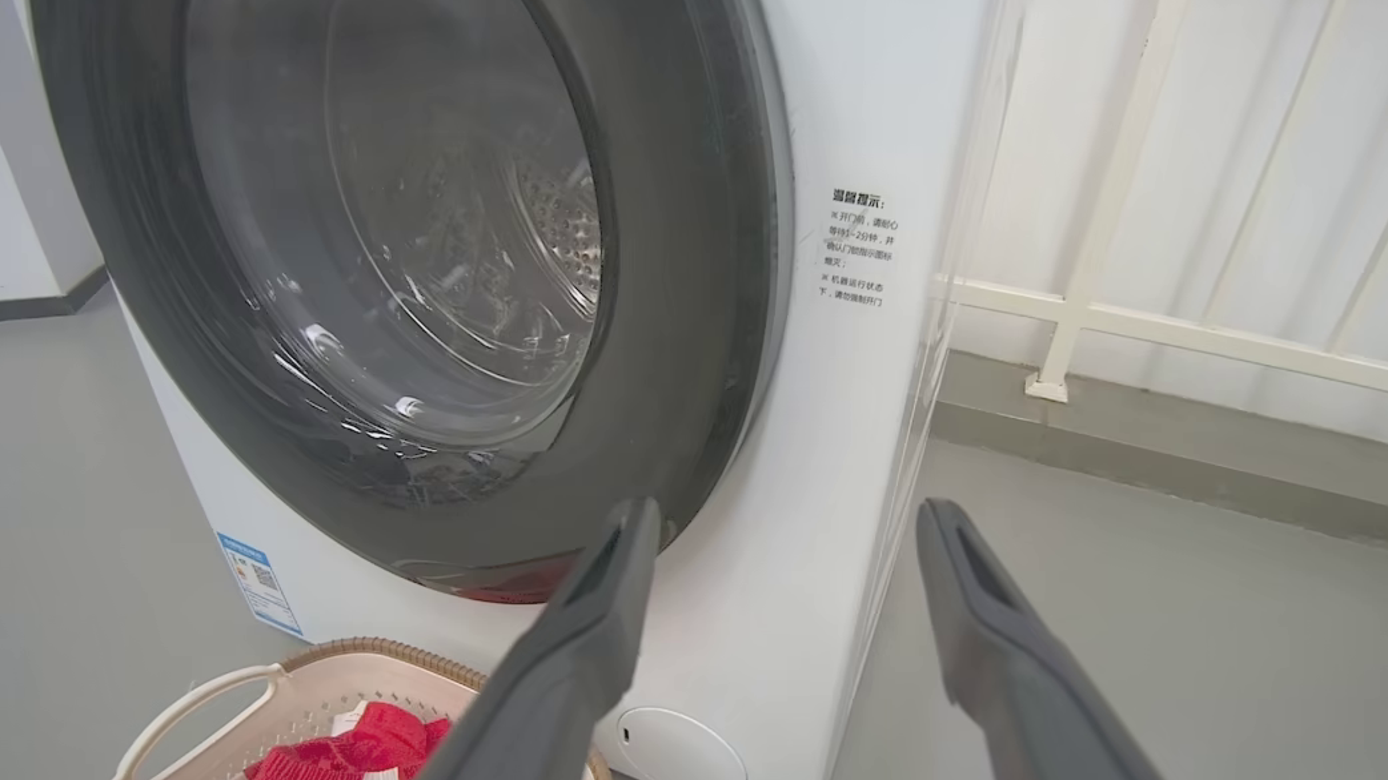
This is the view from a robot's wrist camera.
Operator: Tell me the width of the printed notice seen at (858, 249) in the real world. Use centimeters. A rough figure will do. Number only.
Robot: 3
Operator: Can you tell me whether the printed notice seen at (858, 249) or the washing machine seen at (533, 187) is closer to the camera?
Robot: printed notice
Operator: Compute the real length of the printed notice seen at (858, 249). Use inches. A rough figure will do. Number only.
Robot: 2
